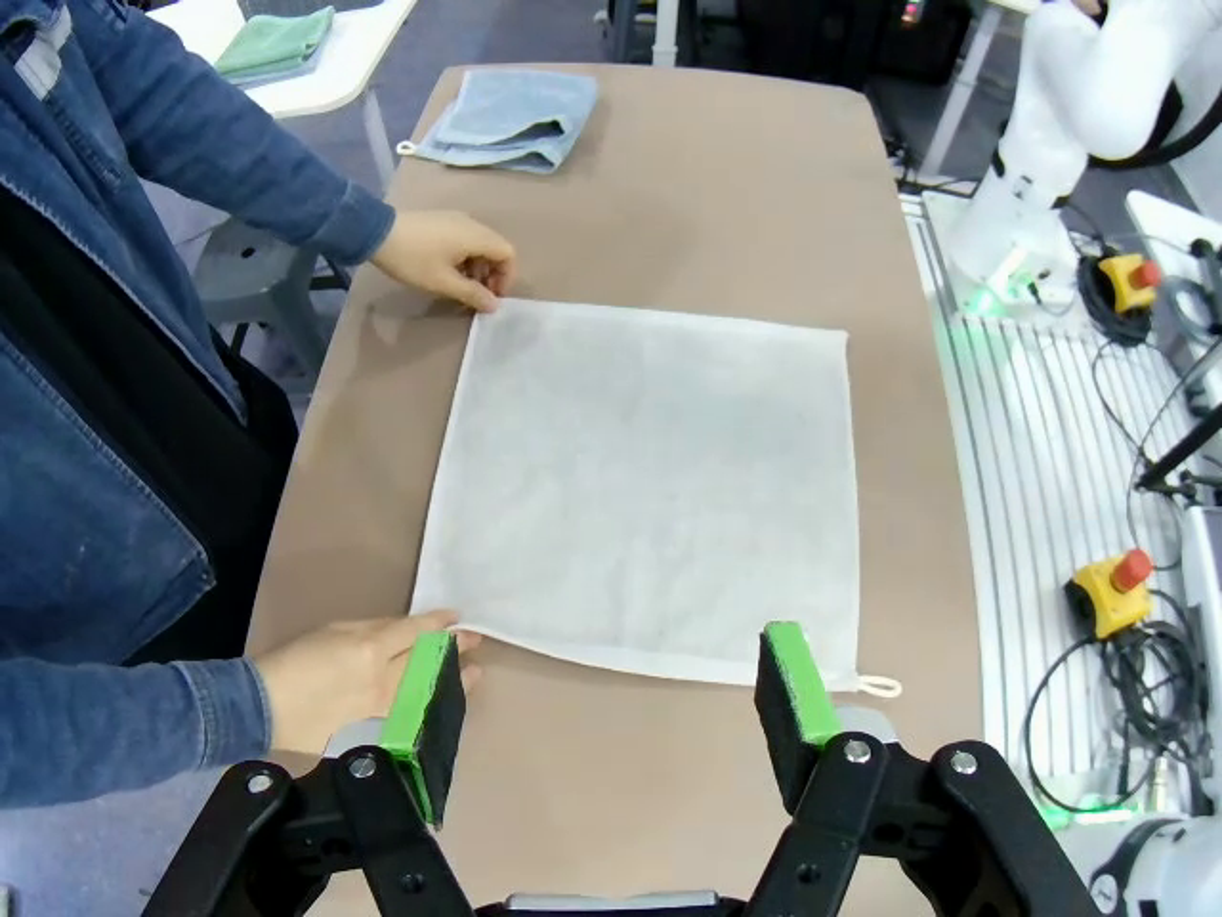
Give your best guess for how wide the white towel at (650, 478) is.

about 35.6 centimetres

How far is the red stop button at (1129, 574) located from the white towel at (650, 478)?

about 52.1 centimetres

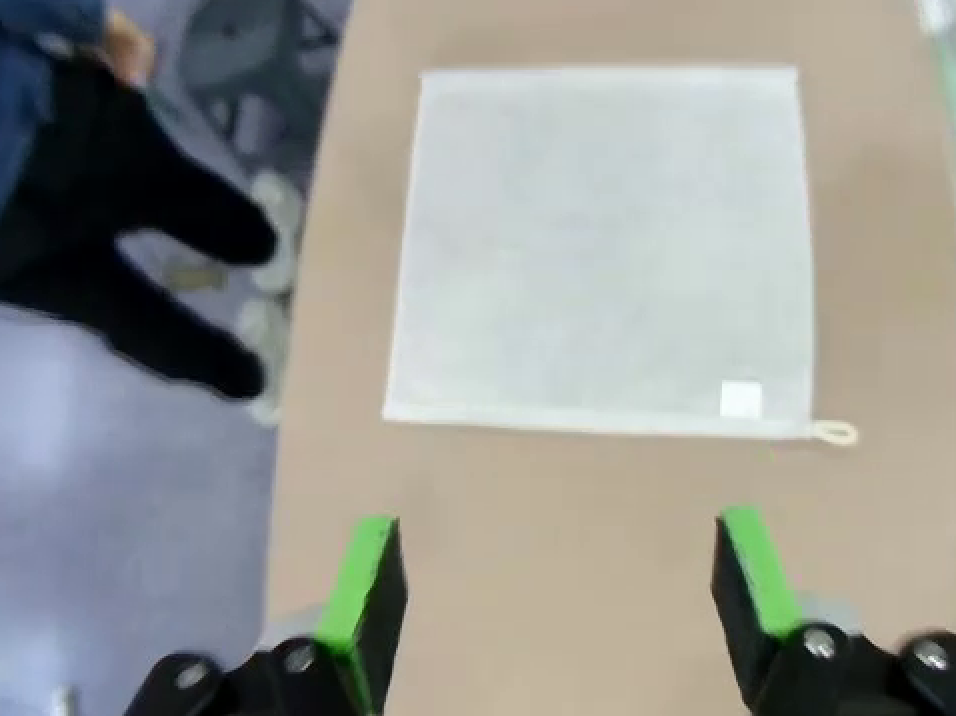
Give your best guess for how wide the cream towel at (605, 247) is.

about 35.3 centimetres

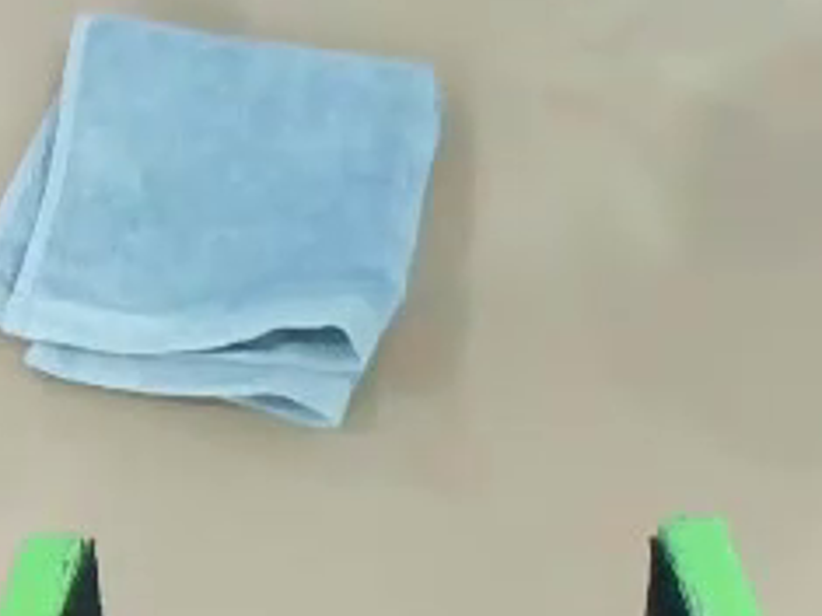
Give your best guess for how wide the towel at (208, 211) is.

about 19.5 centimetres

